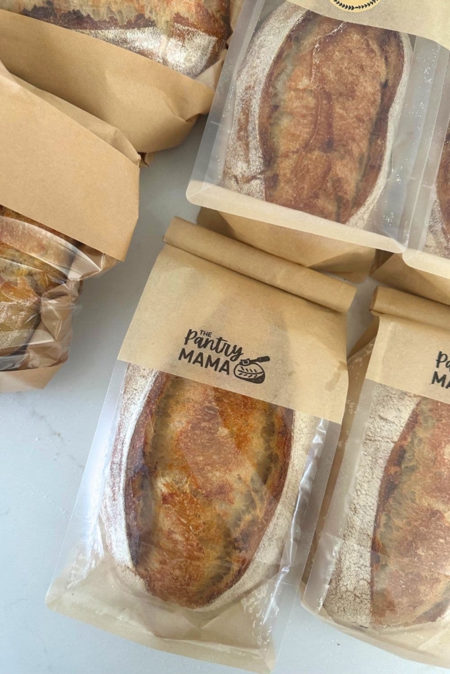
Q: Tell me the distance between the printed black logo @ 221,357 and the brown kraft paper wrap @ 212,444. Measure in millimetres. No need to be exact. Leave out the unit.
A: 74
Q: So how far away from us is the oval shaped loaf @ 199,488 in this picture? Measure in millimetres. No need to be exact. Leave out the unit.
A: 541
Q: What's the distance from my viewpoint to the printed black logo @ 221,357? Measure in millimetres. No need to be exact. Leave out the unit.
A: 564
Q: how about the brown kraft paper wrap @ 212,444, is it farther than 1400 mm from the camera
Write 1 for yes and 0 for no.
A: 0
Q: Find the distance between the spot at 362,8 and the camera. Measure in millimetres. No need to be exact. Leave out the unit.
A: 550
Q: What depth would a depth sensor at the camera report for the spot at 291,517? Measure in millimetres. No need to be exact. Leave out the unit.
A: 585
